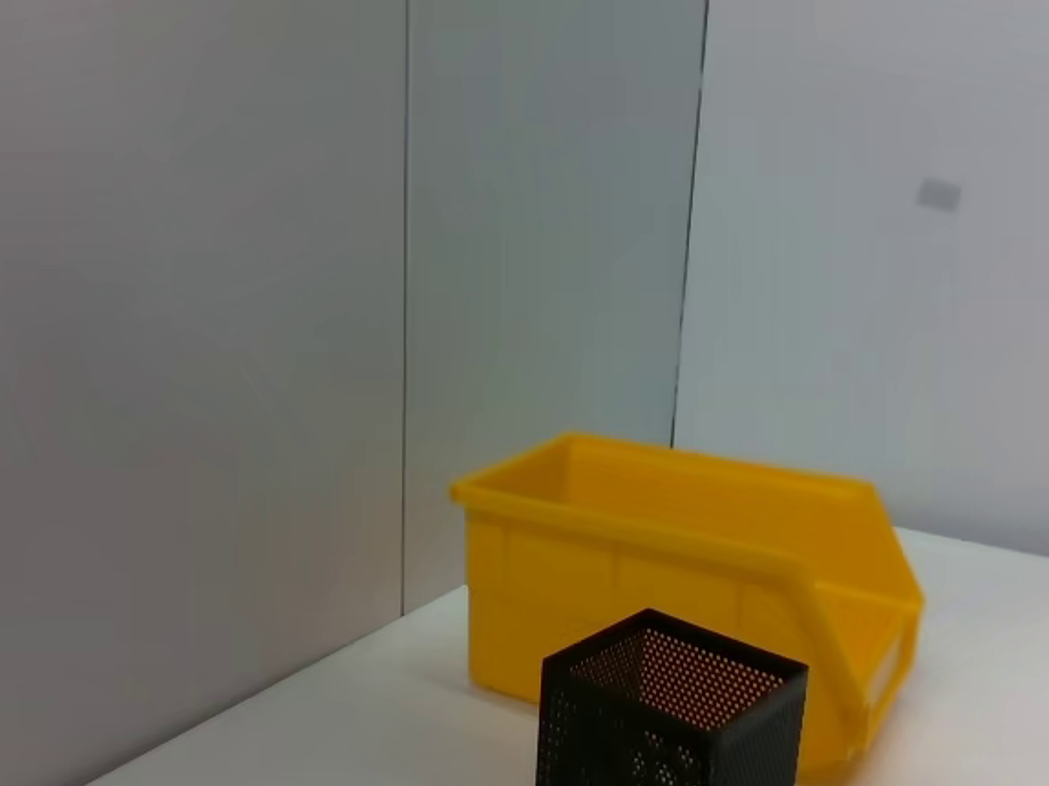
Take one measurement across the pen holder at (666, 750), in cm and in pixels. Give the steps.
True size ≈ 9.7 cm
Edges: (537, 739), (798, 753)
Apparent size = √((798 - 537)² + (753 - 739)²) = 261 px
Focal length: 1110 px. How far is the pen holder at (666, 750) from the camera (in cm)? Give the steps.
Depth = focal length × true size / apparent size = 1110 × 9.7 / 261 = 41.3 cm
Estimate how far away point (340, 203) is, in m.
0.598
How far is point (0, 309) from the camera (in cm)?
45.0
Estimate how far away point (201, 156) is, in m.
0.517
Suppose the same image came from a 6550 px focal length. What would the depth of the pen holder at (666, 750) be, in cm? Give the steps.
Depth = focal length × true size / apparent size = 6550 × 9.7 / 261 = 243.4 cm
